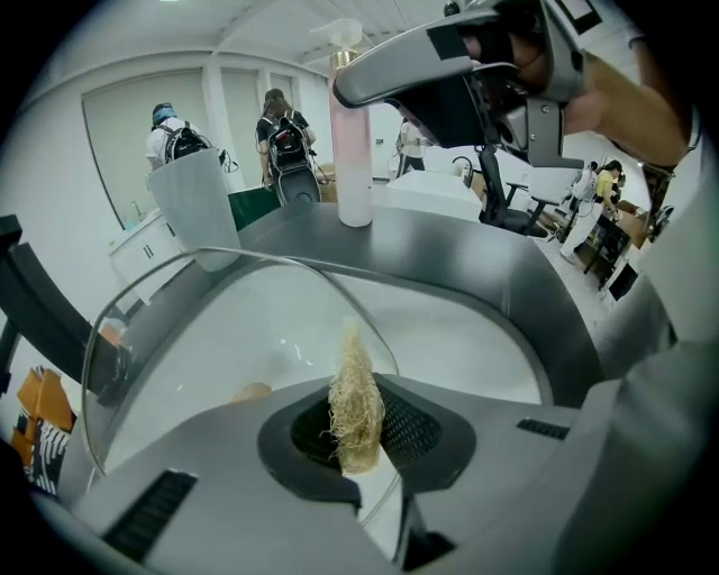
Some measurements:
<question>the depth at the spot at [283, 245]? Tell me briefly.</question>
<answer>I'd say 8 inches.</answer>
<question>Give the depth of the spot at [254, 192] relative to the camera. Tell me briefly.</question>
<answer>About 69 inches from the camera.</answer>
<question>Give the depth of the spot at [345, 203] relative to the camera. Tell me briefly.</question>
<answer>8 inches from the camera.</answer>
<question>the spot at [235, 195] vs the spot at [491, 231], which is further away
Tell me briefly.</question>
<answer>The spot at [235, 195], I'd say.</answer>
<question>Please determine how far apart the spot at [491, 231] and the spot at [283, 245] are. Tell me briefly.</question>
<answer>It comes to 12 inches.</answer>
